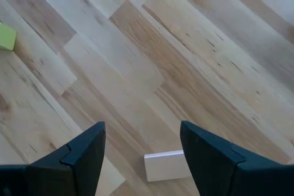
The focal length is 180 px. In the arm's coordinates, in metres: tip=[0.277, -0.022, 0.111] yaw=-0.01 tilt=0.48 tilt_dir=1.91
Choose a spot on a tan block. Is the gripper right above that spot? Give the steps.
Tan block: pixel (165, 165)
Spot straight below the gripper: (152, 120)
Gap right in the picture ≈ 0.017 m
Gap up in the picture ≈ -0.055 m
Picture right, in the arm's axes = (cos(yaw), sin(yaw)) = (cos(-0.01), sin(-0.01)) = (1.000, -0.010)
Picture up, in the arm's axes = (-sin(yaw), cos(yaw)) = (0.010, 1.000)
Move = gap right * picture right + gap up * picture up = 0.017 * (1.000, -0.010) + (-0.055) * (0.010, 1.000) = (0.016, -0.055) m
New position = tip + move = (0.277, -0.022) + (0.016, -0.055) = (0.293, -0.077) m
Distance to move = sqrt(0.016^2 + (-0.055)^2) = 0.057 m
Lined up (within 0.02 m)? 0.057 >= 0.02, so no
